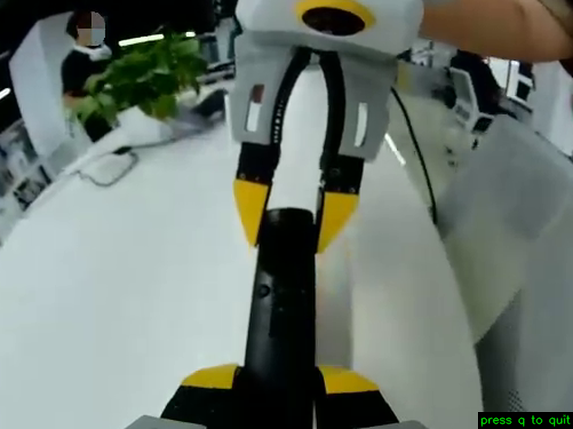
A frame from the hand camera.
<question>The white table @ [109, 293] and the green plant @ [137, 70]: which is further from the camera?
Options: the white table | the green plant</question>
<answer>the green plant</answer>
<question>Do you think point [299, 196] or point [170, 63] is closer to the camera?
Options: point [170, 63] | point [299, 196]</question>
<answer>point [299, 196]</answer>
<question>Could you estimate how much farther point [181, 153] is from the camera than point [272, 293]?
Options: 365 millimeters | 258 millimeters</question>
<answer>365 millimeters</answer>
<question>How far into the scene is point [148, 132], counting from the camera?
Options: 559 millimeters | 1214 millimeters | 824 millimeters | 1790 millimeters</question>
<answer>559 millimeters</answer>
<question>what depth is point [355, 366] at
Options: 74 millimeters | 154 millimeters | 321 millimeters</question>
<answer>154 millimeters</answer>
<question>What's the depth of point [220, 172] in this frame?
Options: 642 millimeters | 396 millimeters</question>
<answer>396 millimeters</answer>
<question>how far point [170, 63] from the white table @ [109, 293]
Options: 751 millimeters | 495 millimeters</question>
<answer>495 millimeters</answer>
